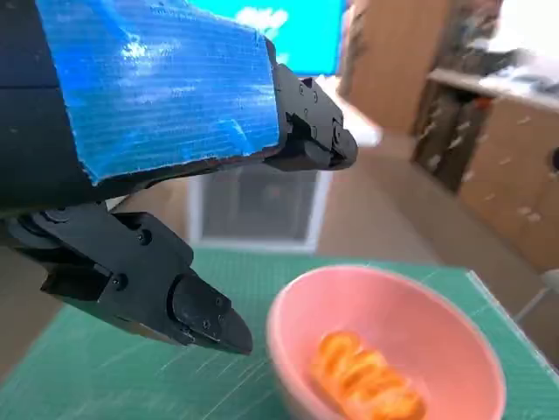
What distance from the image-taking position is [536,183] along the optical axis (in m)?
1.927

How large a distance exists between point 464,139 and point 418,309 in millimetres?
2698

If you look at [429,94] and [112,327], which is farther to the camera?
[429,94]

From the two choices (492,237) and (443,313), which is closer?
(443,313)

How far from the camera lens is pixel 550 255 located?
71.10 inches

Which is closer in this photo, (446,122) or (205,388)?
(205,388)

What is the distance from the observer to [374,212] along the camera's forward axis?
2300 mm

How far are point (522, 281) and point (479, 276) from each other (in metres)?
0.233

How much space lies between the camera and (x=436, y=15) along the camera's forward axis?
302.2cm

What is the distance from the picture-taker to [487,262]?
1.919 metres

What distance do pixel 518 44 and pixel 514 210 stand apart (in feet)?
4.437

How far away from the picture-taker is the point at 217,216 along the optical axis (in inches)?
62.16

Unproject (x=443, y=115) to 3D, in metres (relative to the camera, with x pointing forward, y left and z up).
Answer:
(2.932, -1.420, 0.835)

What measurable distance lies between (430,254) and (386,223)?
34.8cm

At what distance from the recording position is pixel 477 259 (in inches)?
75.82

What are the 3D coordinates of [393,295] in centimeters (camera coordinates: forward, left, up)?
(37.8, -12.7, -9.2)

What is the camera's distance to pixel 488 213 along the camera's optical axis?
226.4cm

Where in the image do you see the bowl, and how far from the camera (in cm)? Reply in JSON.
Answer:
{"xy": [385, 306], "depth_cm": 38.0}
